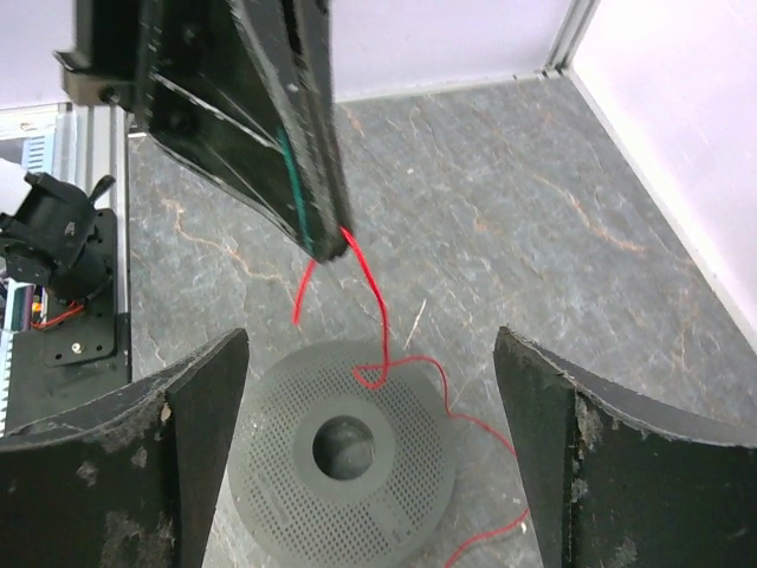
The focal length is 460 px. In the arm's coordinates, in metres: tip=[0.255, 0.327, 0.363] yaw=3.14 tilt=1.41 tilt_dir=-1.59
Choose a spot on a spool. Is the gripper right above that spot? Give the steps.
Spool: at (343, 456)
Going straight down, the gripper lands at: (343, 484)
Offset right in the picture ~ 0.000 m
Offset up in the picture ~ 0.026 m
Picture right, in the arm's axes = (cos(yaw), sin(yaw)) = (cos(3.14), sin(3.14)) = (-1.000, 0.002)
Picture up, in the arm's axes = (-sin(yaw), cos(yaw)) = (-0.002, -1.000)
Move = offset right * picture right + offset up * picture up = 0.000 * (-1.000, 0.002) + 0.026 * (-0.002, -1.000) = (0.000, -0.026) m
New position = tip + move = (0.255, 0.327) + (0.000, -0.026) = (0.255, 0.301) m
Distance to move = sqrt(0.000**2 + (-0.026)**2) = 0.026 m
Lined up (within 0.02 m)? 0.026 >= 0.02, so no
